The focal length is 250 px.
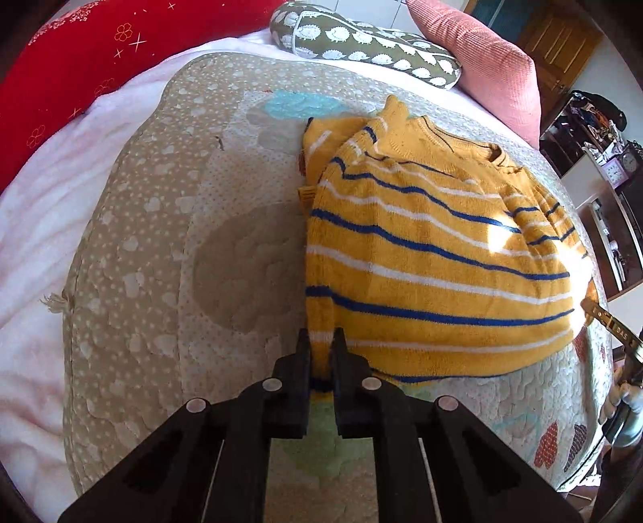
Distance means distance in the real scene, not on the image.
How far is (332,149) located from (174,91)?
211 mm

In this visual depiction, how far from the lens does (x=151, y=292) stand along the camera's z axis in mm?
125

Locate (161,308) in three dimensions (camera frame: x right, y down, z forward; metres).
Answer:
(-0.093, 0.022, 0.123)

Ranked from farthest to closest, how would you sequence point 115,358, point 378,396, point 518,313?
1. point 518,313
2. point 115,358
3. point 378,396

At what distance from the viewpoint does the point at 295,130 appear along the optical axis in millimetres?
208

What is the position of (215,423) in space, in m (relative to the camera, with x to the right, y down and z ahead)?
(-0.032, 0.047, 0.061)

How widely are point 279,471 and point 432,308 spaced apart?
0.403ft

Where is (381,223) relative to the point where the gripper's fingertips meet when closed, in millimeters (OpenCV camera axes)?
(35, -61, 4)

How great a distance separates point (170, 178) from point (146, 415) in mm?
164

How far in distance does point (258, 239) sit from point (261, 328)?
0.06 meters

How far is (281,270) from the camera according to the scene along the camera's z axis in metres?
0.15

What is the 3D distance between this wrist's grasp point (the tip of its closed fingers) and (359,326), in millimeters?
25

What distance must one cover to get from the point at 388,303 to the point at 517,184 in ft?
0.97

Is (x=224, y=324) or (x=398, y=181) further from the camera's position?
(x=398, y=181)

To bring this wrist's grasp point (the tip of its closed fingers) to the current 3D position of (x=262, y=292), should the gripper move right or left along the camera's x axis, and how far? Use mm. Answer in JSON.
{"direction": "left", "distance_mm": 33}

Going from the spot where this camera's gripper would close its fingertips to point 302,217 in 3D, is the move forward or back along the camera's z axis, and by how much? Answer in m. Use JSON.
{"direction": "forward", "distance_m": 0.038}

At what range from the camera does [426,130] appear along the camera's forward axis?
0.779 feet

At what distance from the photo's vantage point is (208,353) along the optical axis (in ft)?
0.40

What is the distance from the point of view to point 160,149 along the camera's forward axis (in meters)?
0.16

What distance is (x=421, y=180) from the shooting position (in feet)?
0.52

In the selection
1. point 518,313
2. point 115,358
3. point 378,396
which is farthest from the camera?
point 518,313

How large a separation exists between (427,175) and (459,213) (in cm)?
3.9

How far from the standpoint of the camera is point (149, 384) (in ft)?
0.34

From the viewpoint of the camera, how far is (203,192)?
15.8 cm

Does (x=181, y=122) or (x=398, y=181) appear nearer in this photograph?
(x=398, y=181)

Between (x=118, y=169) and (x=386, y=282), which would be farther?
(x=118, y=169)

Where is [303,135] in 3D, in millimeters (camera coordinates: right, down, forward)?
(-15, -127, 208)
